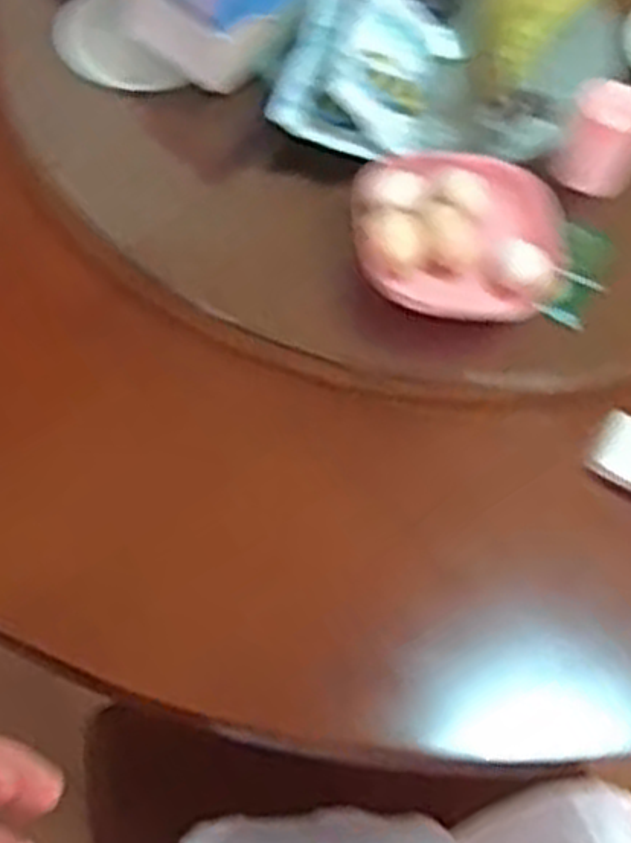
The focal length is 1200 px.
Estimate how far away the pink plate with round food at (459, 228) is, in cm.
91.1
